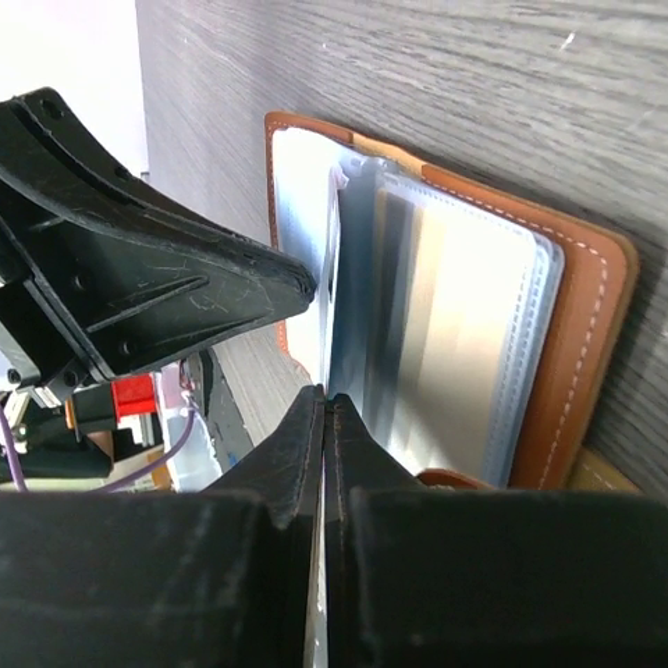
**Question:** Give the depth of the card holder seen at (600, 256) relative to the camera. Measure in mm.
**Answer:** 86 mm

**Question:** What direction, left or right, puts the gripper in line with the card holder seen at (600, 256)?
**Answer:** right

